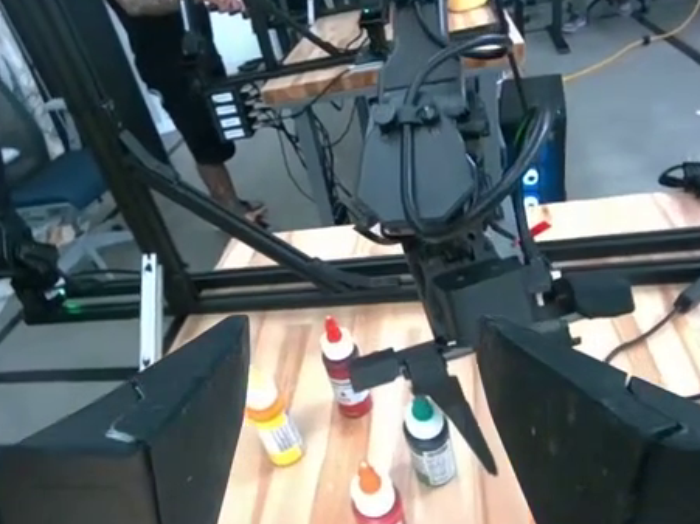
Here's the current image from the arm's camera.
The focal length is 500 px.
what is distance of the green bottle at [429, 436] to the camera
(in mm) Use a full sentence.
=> The distance between the lens and the green bottle at [429, 436] is 382 mm.
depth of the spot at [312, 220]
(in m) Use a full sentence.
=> The range from the camera to the spot at [312, 220] is 2.403 m.
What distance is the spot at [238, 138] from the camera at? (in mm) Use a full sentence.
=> In camera coordinates, the spot at [238, 138] has a depth of 1767 mm.
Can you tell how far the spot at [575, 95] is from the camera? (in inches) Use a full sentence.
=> Relative to the camera, the spot at [575, 95] sits at a depth of 122.8 in.
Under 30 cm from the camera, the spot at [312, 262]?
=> no
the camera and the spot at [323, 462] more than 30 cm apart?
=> yes
